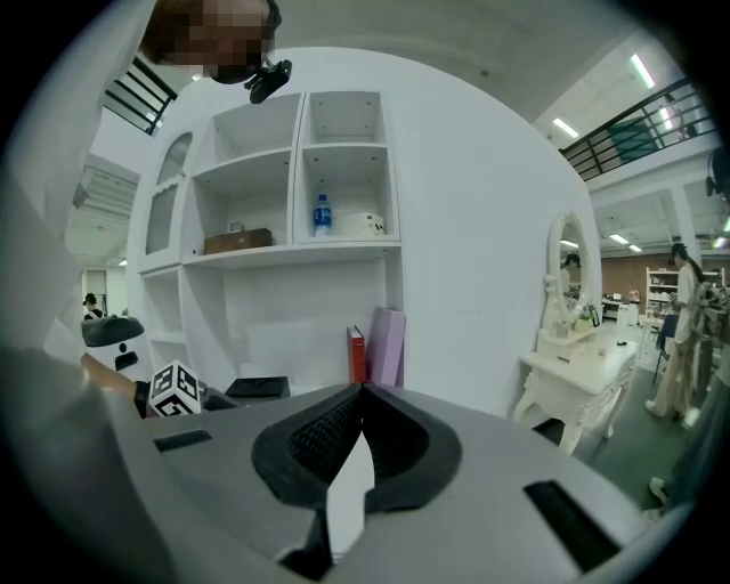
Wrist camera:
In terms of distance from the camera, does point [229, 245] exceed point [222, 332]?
No

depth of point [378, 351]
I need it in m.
0.486

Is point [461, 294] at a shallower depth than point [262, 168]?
No

